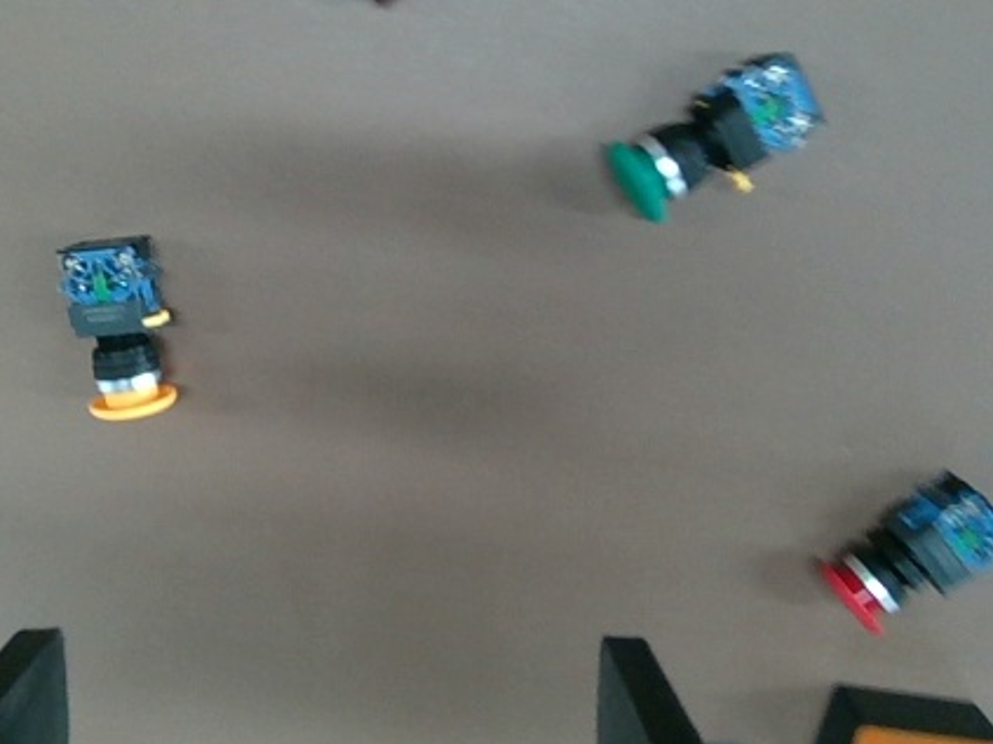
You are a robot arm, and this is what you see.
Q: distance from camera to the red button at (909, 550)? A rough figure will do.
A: 42 cm
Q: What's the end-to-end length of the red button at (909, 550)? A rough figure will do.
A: 8 cm
